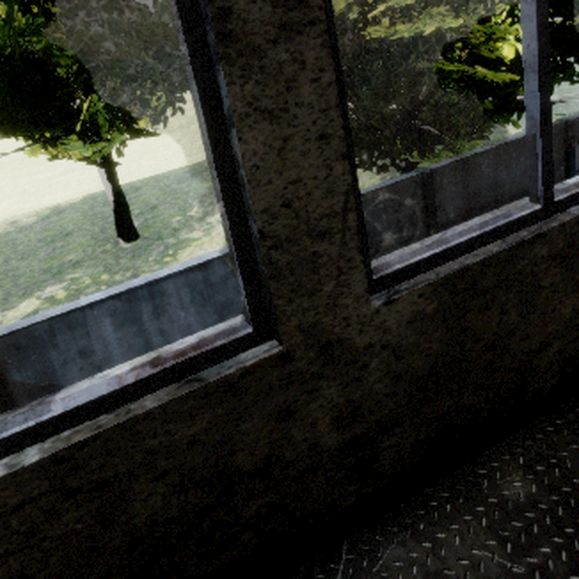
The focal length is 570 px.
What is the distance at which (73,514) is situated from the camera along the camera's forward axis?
1.82 metres

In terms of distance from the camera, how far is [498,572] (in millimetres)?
2164

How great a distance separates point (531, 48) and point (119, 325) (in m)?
5.48

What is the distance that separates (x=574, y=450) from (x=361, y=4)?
6.80 meters

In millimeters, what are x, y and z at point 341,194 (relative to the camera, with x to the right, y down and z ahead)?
(169, -311, 1797)

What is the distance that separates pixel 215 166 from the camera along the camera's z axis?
1.65m

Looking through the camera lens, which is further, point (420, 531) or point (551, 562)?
point (420, 531)

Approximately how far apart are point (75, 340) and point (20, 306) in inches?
399

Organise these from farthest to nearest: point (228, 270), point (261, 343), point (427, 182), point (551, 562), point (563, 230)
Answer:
point (427, 182)
point (228, 270)
point (563, 230)
point (551, 562)
point (261, 343)

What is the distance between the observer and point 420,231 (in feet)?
26.9

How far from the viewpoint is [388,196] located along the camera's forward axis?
7730 millimetres

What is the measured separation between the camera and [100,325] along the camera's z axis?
6.45 m

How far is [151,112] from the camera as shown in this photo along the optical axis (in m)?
16.0

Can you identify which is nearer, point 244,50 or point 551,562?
point 244,50

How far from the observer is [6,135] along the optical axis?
52.2ft

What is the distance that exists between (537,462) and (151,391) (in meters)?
1.64

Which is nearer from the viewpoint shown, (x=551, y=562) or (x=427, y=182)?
(x=551, y=562)

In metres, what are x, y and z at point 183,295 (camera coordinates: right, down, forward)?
(-1.22, 0.03, 6.74)

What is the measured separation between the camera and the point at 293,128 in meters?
1.64

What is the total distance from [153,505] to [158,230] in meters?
17.1

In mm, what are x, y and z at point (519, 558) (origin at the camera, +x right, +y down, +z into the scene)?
(815, 923, 2189)

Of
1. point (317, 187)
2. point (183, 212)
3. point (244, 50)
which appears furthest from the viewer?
point (183, 212)

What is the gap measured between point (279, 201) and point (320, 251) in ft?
0.77
